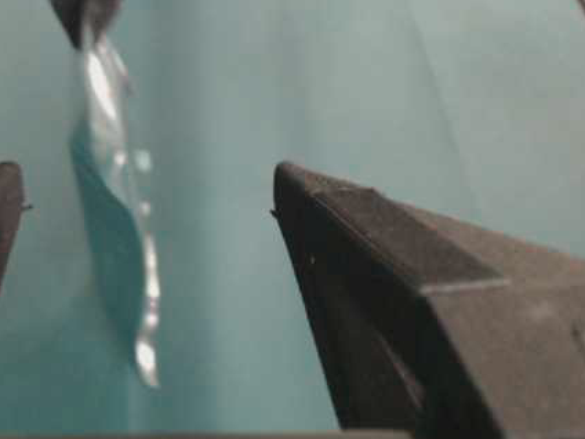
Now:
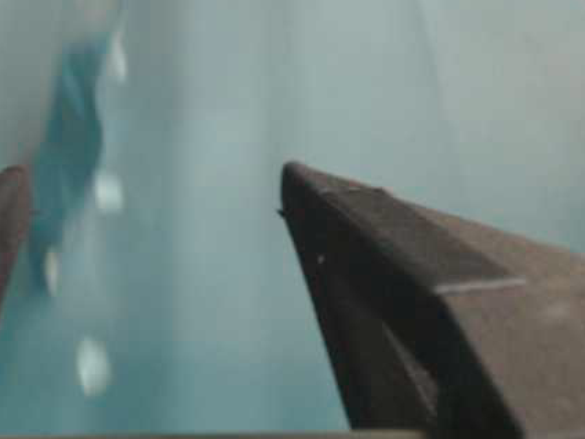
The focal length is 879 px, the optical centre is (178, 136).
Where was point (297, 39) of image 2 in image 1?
[311, 109]
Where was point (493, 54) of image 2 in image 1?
[507, 108]
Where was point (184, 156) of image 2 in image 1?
[206, 236]
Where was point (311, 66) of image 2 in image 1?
[326, 135]
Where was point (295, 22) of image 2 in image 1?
[309, 92]
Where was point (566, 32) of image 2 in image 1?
[580, 79]
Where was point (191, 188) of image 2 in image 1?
[214, 267]
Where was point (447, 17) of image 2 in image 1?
[459, 74]
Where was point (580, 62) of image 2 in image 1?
out of view
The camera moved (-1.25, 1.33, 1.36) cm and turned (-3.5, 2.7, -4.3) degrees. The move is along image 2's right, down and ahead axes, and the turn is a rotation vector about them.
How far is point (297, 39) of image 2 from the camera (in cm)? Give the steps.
Match in image 1: (311, 109)
Lens distortion: small
With the camera's turn undone = (311, 109) rotated by (3.5, -2.7, 4.3) degrees = (273, 64)
Disparity in y = 64 - 39 = 25 px
Pixels from centre = 64 - 136 = -72 px
Depth = (focal length × move down - pixels from centre × move ahead) / disparity = (879 × 1.33 - (-72) × 1.36) / 25 = (1169.07 - (-97.92)) / 25 = 1266.99 / 25 = 50.7 cm
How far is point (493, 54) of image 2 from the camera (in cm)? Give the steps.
Match in image 1: (507, 108)
Lens distortion: small
With the camera's turn undone = (507, 108) rotated by (3.5, -2.7, 4.3) degrees = (465, 78)
Disparity in x = 465 - 493 = -28 px
Pixels from centre = 465 - 178 = 287 px
Depth = (focal length × move right - pixels from centre × move ahead) / disparity = (879 × (-1.25) - 287 × 1.36) / (-28) = (-1098.75 - 390.32) / (-28) = -1489.07 / (-28) = 53.2 cm
